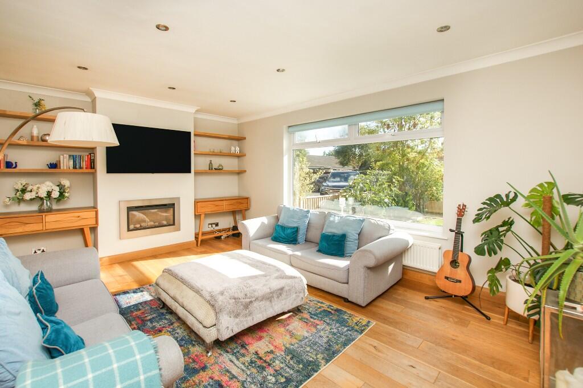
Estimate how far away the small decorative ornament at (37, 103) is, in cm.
339.9
